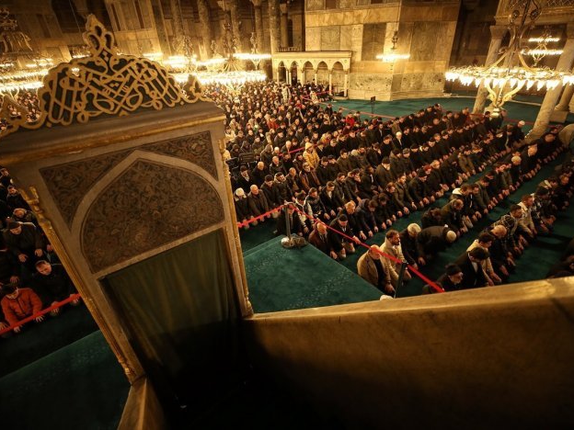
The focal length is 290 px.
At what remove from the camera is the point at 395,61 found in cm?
1807

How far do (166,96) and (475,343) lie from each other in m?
2.32

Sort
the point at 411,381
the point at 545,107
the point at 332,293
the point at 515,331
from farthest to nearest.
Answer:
the point at 545,107, the point at 332,293, the point at 411,381, the point at 515,331

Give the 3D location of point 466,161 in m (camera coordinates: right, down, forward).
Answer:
(5.29, -1.58, 8.60)

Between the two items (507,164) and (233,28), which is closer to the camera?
(507,164)

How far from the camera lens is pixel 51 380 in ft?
10.3

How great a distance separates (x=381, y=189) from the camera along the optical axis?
7860mm

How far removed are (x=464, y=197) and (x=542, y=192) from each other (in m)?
1.55

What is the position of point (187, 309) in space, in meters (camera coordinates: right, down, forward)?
(-0.92, 0.87, 2.72)

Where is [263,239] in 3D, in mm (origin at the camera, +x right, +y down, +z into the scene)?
(-535, 555, 6696)

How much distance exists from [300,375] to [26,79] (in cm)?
1826

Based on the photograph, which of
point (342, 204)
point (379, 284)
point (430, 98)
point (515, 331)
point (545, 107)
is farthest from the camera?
point (430, 98)

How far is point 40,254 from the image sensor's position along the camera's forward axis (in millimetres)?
5673

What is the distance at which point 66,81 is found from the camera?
5.65 ft

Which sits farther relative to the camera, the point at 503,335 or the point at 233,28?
the point at 233,28

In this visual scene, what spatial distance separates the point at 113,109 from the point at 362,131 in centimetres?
987

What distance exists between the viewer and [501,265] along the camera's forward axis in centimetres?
499

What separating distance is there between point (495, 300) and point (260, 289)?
336 cm

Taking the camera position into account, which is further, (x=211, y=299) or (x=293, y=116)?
(x=293, y=116)

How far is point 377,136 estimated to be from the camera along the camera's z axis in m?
10.8

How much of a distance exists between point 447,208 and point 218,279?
5197 millimetres

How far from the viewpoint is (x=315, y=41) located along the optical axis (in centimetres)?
2064

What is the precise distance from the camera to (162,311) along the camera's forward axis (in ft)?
8.45
